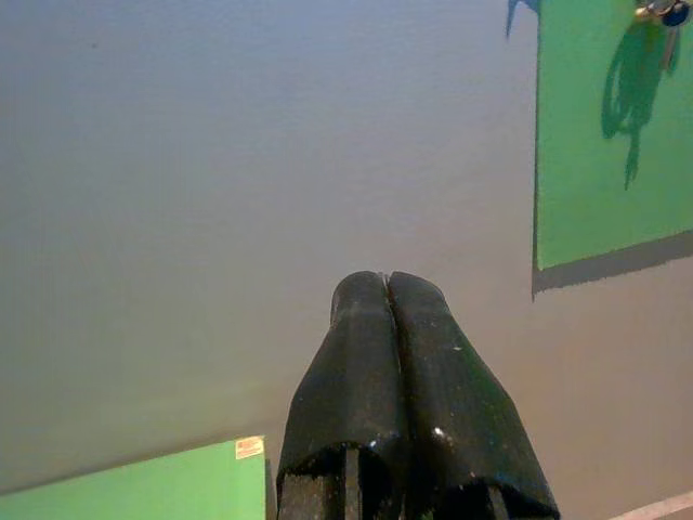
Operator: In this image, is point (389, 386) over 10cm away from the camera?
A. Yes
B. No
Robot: B
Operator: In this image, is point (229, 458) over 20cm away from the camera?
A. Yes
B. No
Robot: A
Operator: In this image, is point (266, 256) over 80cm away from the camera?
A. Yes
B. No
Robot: B
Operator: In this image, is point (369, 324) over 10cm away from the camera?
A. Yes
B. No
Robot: B
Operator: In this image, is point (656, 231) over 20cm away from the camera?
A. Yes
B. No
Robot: A
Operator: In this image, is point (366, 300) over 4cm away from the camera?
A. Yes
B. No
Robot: A
